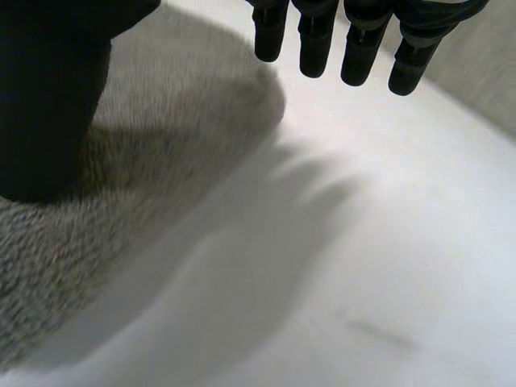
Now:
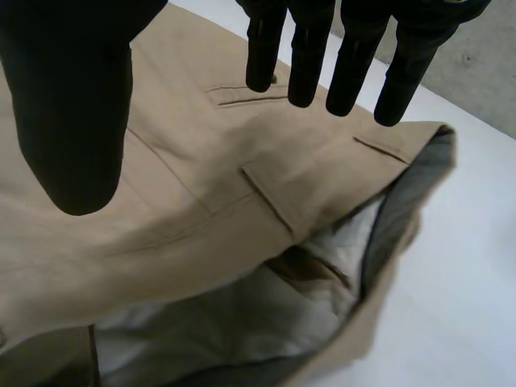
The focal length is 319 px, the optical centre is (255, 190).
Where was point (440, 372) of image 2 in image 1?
out of view
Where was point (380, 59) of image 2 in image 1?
[443, 88]
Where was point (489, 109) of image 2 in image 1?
out of view
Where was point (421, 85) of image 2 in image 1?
[492, 126]
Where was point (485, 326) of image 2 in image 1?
out of view
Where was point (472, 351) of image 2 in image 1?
out of view
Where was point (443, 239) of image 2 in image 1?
out of view
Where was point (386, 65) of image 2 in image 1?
[449, 97]
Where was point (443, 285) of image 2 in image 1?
out of view
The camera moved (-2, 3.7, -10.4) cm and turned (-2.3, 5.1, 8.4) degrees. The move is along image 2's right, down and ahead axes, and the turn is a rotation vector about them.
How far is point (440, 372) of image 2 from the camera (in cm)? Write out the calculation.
In image 1: out of view, so can't triangulate
Estimated depth ≈ 18.7 cm
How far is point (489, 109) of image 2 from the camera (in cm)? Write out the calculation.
In image 1: out of view, so can't triangulate
Estimated depth ≈ 58.9 cm
